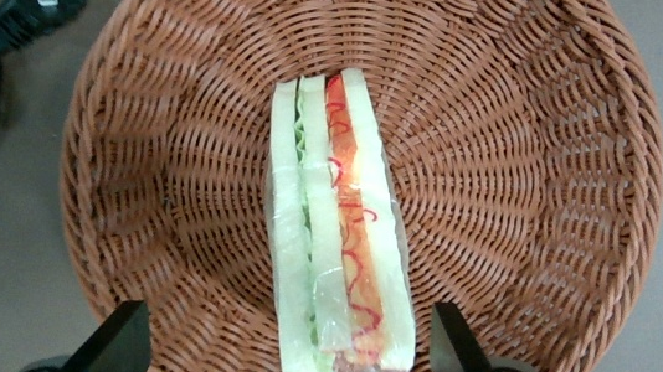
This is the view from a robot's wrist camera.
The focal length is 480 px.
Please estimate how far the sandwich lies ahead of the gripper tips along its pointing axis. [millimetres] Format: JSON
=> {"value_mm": 35}
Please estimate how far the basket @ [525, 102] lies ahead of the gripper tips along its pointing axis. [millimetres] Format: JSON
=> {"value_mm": 119}
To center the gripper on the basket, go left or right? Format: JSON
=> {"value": "right"}
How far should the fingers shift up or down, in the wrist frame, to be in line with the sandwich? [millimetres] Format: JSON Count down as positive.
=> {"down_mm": -14}
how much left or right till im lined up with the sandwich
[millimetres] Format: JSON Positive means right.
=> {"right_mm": 16}
